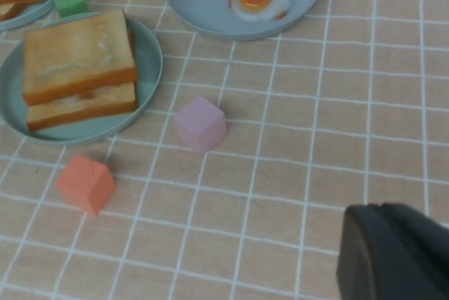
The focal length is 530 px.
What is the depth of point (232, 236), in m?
0.452
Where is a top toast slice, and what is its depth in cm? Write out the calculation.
Pixel: (78, 59)
Edges: (23, 70), (130, 44)
Size in the image = √((130 - 23)² + (70 - 44)²) = 110 px
Actual size ≈ 11.5 cm
Depth = focal length × actual size / size in the image = 530 × 11.5 / 110 = 55.4 cm
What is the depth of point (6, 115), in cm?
56.4
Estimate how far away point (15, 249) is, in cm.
48.2
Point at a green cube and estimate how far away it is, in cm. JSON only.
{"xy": [70, 2], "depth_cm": 63.3}
